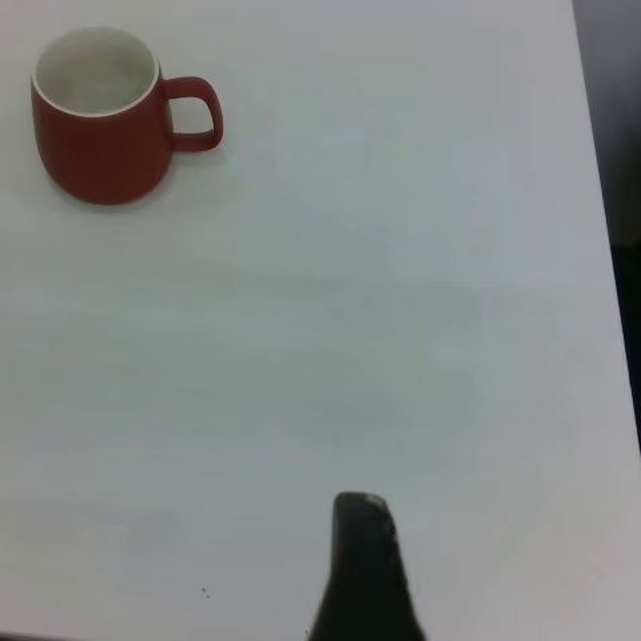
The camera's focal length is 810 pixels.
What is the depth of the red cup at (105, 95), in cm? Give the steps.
True size: about 11.1 cm
Endpoints: (64, 35), (162, 177)
Size in the image = sqrt((162 - 64)^2 + (177 - 35)^2) = 173 px
Depth = focal length * true size / size in the image = 810 * 11.1 / 173 = 52.0 cm
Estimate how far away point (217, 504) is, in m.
0.478
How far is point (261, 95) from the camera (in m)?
0.632
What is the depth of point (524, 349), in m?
0.534
